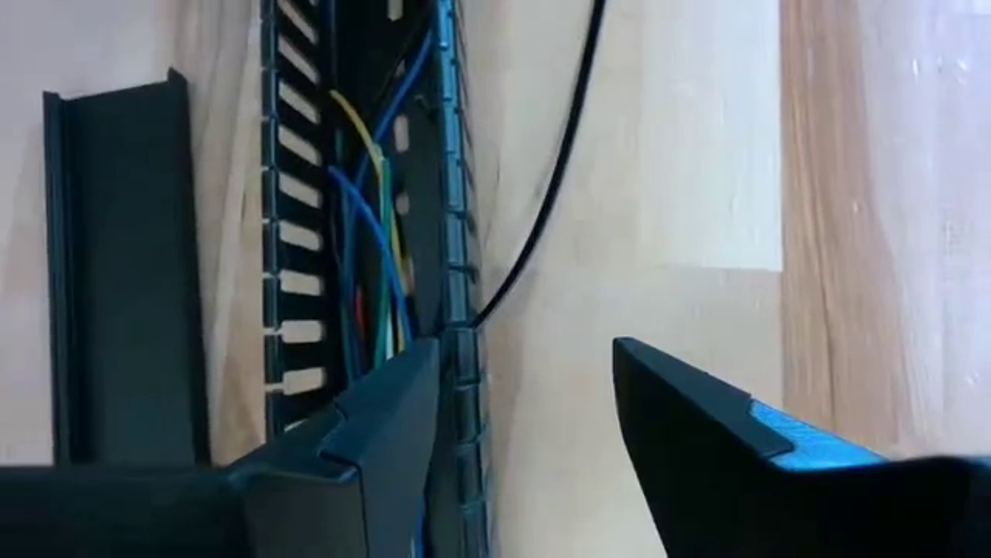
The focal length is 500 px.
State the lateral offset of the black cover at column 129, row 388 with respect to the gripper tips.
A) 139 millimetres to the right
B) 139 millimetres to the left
B
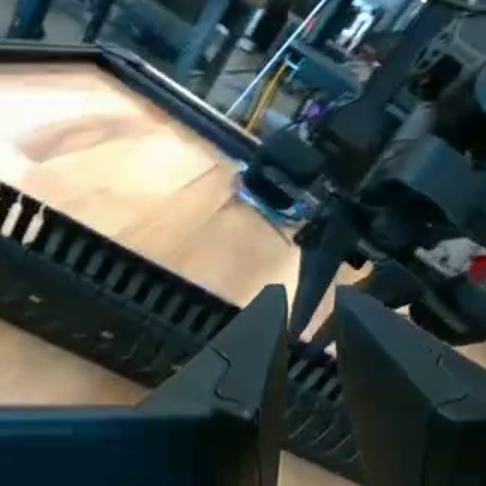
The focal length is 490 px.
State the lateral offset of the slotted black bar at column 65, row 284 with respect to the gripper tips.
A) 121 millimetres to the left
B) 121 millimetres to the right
A
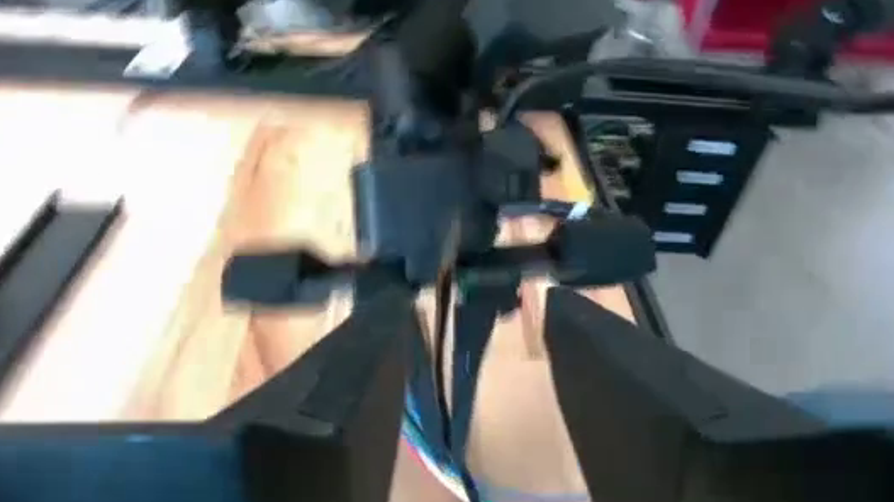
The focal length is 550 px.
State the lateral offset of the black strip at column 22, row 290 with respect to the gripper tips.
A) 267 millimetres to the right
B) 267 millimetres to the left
B
